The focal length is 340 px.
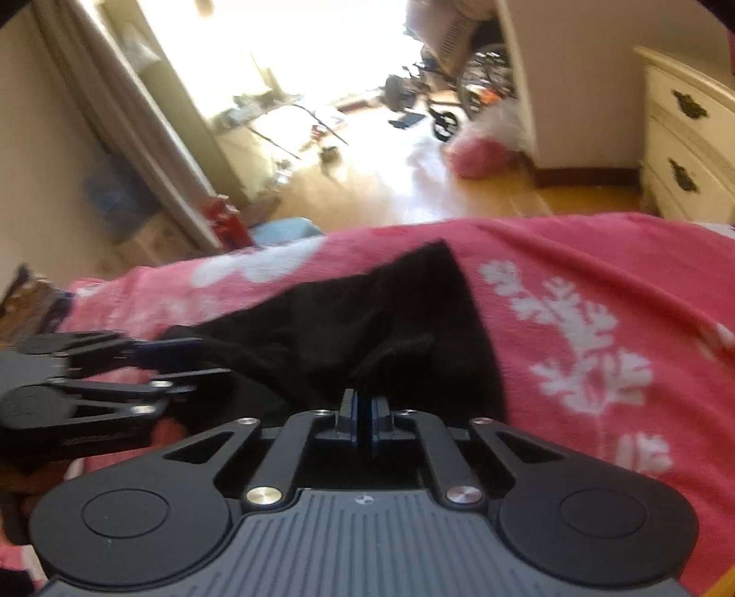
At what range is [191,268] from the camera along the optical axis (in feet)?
1.401

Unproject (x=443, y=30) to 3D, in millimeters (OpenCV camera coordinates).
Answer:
(295, -1100, 949)

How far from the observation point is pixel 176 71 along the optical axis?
4.090ft

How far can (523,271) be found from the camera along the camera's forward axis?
226mm

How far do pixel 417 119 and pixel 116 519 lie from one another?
1926mm

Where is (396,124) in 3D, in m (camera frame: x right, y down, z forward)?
(0.161, -1.035, 1.640)

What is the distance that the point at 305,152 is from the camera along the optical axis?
7.203ft

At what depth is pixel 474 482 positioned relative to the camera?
6.1 cm

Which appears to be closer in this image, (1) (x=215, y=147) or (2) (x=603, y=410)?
(2) (x=603, y=410)

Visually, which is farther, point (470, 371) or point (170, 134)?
point (170, 134)

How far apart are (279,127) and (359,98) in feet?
2.971

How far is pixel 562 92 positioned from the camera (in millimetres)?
779

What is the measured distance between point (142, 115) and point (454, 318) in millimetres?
1660

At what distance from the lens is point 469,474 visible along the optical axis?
64mm

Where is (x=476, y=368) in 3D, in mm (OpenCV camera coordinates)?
(53, 26, 160)

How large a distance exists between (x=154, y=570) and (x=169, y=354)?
18.3cm

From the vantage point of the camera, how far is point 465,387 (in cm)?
15.7

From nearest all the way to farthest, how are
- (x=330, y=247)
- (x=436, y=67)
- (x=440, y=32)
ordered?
(x=330, y=247), (x=440, y=32), (x=436, y=67)

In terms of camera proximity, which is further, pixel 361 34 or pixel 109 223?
pixel 361 34

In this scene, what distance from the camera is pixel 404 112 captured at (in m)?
1.592

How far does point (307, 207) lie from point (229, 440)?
1.626 metres

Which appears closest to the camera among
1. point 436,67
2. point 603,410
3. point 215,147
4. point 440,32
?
point 603,410

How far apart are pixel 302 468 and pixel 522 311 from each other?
183mm
